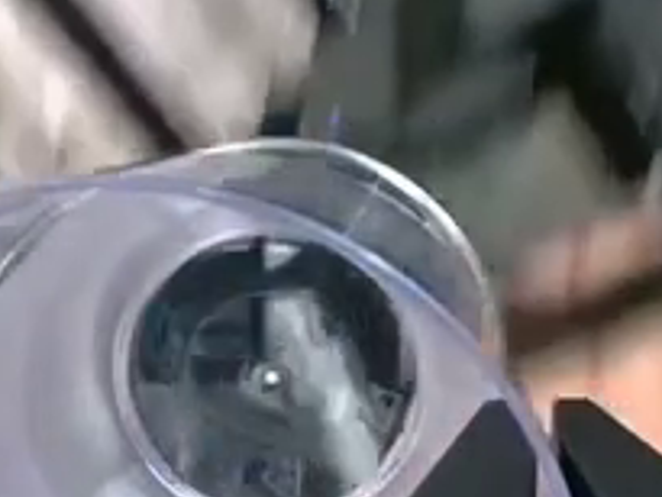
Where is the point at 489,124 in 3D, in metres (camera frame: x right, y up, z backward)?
(0.194, 0.150, -1.260)

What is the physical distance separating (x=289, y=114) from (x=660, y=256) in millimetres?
1079

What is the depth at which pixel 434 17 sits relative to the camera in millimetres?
1502

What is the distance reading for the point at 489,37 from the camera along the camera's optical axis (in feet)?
4.17

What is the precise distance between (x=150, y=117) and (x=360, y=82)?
0.78m

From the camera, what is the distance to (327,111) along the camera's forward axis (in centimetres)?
152.8

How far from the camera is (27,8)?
74.6cm

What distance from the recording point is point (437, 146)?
49.84 inches

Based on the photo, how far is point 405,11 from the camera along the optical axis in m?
1.63

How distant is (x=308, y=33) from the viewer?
1954 millimetres

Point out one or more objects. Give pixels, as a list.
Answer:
- clear plastic glass (95, 443)

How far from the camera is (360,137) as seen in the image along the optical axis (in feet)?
4.49

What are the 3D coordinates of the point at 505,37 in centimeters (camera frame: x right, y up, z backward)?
(21.1, 25.3, -125.1)
